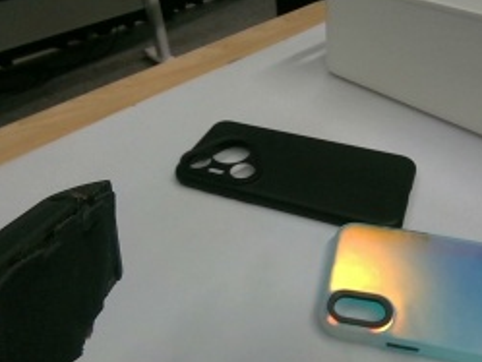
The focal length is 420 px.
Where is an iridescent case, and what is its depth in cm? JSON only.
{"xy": [465, 304], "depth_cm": 21.6}
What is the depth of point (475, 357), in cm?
19.8
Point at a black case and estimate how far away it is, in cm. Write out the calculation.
Position in the image: (301, 173)
Edge pixels: (185, 153), (407, 197)
Apparent span = sqrt((407 - 185)^2 + (197 - 153)^2) = 226 px
Real span ≈ 16.2 cm
Depth = focal length * real span / apparent span = 420 * 16.2 / 226 = 30.1 cm
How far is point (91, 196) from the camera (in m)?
0.078
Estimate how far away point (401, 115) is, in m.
0.368
